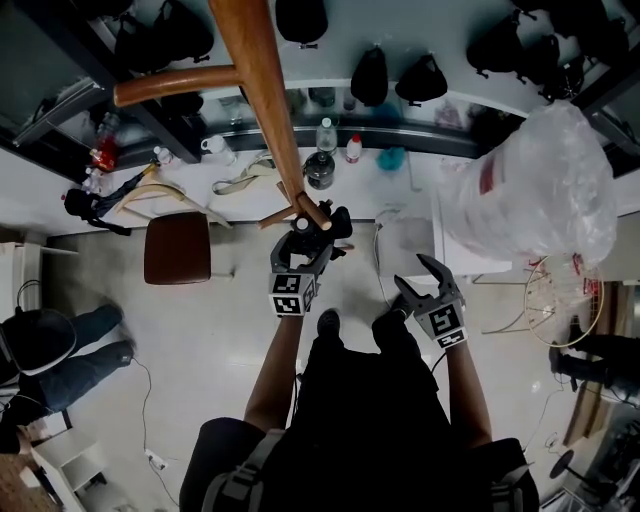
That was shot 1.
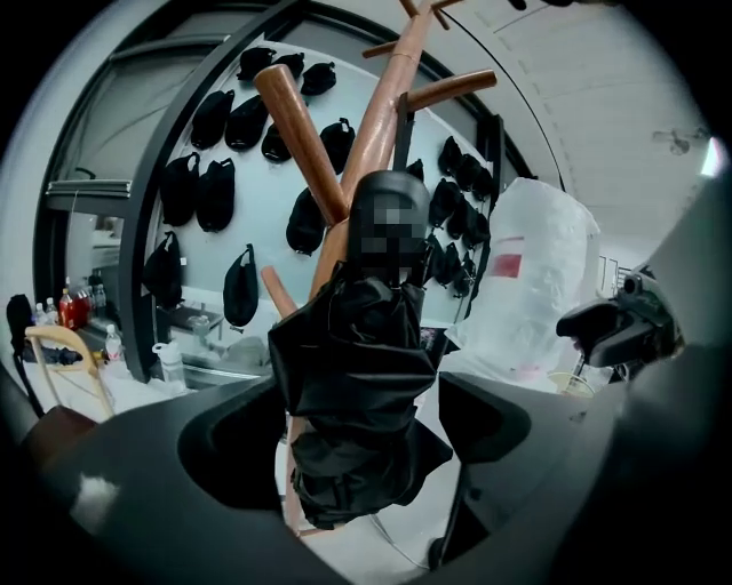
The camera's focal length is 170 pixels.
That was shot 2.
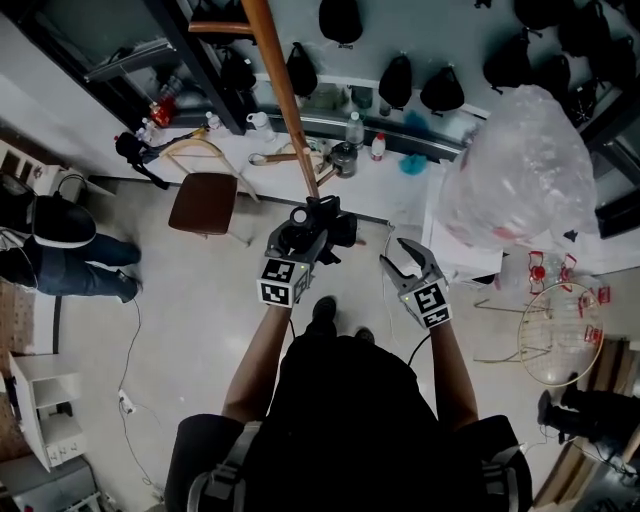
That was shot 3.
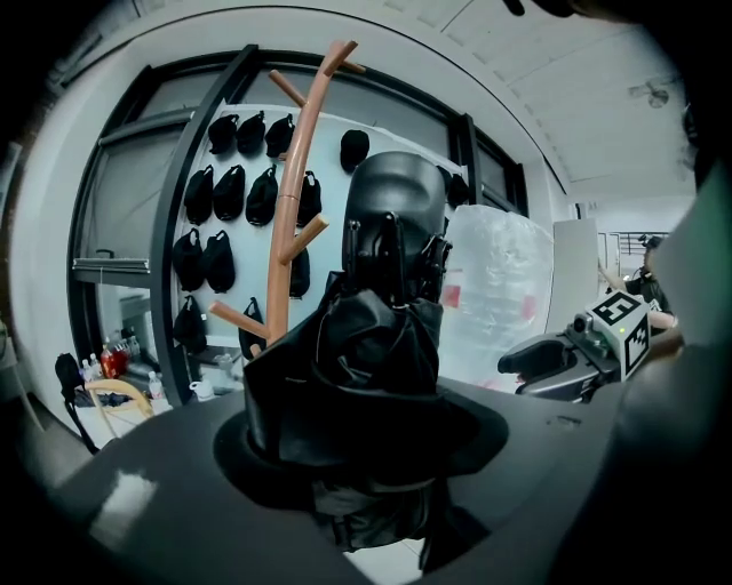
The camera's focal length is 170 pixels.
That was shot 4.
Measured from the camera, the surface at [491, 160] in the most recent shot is 1269 mm away.
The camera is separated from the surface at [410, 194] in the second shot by 85 mm.
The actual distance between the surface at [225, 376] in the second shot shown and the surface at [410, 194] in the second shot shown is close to 925 mm.
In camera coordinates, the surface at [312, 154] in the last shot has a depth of 703 mm.
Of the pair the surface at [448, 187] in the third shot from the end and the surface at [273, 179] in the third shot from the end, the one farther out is the surface at [448, 187] in the third shot from the end.
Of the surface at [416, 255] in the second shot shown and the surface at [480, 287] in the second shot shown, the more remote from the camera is the surface at [480, 287] in the second shot shown.
